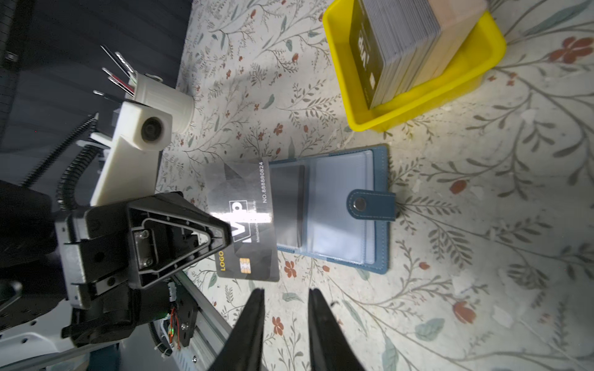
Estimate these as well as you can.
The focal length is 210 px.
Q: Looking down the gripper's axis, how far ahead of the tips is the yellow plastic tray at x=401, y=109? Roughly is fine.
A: ~0.09 m.
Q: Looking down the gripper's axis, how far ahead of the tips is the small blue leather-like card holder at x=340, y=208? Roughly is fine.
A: ~0.11 m.
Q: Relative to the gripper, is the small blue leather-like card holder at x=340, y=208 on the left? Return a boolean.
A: False
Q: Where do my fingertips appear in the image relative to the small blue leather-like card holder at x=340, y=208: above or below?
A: Below.
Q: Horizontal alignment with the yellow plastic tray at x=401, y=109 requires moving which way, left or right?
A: Right.
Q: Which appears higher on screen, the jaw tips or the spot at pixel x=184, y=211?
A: The spot at pixel x=184, y=211.
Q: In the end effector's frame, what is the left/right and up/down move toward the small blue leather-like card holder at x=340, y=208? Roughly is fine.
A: 0.05 m to the right / 0.02 m down.
